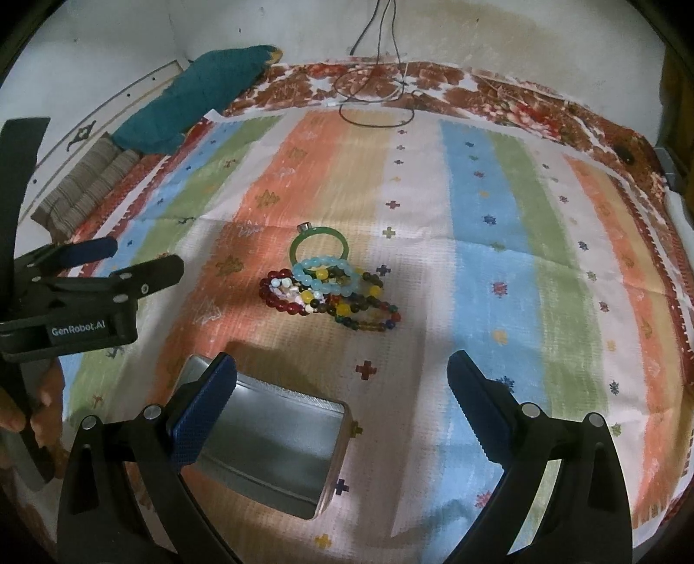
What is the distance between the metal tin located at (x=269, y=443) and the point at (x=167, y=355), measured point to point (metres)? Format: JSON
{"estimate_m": 0.157}

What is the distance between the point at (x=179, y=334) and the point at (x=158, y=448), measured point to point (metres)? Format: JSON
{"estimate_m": 0.259}

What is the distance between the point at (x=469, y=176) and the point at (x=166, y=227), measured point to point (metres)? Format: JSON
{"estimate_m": 0.525}

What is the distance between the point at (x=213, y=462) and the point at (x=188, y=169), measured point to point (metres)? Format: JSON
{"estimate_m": 0.569}

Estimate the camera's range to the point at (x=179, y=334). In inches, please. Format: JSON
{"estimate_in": 10.5}

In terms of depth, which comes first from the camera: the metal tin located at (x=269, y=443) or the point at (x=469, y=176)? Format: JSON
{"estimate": "metal tin located at (x=269, y=443)"}

